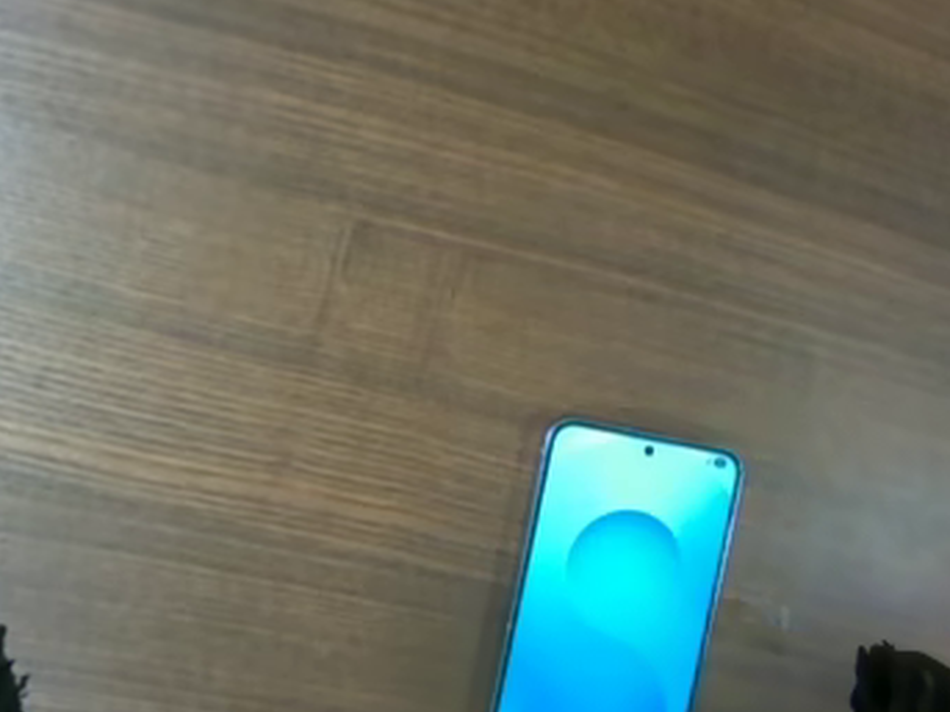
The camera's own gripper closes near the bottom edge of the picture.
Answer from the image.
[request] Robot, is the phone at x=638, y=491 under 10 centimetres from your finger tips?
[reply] No
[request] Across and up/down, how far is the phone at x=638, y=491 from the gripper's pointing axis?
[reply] Right: 6.2 centimetres, down: 9.6 centimetres
